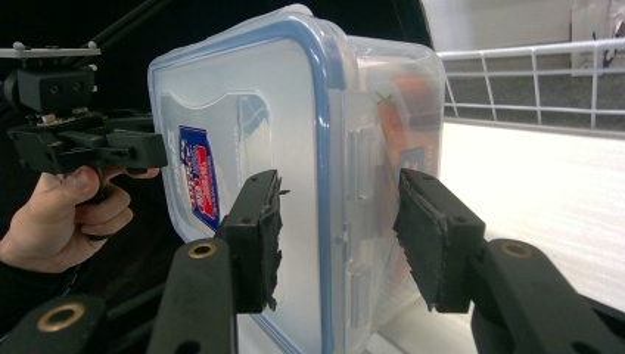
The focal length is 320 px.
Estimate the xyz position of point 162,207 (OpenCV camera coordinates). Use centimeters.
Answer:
(-58.9, 12.1, 126.2)

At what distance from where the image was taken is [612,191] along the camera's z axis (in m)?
0.33

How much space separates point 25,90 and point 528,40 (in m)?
1.78

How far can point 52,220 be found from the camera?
25.6 cm

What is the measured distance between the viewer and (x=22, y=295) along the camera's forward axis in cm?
29.9

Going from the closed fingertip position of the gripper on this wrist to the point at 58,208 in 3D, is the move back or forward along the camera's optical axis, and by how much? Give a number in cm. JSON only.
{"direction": "forward", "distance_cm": 13.6}

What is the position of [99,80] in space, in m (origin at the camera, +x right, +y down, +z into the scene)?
(-0.682, -0.309, 1.020)

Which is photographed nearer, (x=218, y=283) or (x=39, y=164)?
(x=218, y=283)

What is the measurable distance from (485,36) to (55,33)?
69.35 inches

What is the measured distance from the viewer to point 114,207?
285 millimetres

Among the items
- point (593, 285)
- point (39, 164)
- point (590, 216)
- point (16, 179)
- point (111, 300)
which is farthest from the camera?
point (111, 300)

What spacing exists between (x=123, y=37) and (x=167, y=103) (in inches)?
40.41

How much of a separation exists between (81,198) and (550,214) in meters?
0.44

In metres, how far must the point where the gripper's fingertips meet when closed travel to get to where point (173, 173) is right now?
0.18

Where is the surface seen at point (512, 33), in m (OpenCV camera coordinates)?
(0.927, -0.664, 1.472)

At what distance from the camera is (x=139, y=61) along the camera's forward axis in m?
1.08

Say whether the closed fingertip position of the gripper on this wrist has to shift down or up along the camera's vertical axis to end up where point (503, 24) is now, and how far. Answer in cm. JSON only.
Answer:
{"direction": "up", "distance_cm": 71.5}

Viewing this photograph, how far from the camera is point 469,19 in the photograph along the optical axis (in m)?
1.59

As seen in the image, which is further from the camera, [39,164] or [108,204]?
[108,204]

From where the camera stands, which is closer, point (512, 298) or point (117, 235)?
point (512, 298)

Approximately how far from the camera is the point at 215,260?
0.209 feet

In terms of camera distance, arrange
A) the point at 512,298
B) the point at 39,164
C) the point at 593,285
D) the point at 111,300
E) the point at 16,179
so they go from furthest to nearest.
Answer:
the point at 111,300
the point at 16,179
the point at 593,285
the point at 39,164
the point at 512,298

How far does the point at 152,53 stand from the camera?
3.619 feet

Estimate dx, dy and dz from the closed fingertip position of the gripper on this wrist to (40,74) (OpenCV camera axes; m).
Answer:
(-0.216, -0.085, 0.131)

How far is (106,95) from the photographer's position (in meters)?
1.04

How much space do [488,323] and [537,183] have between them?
1.252 ft

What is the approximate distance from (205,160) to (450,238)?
169mm
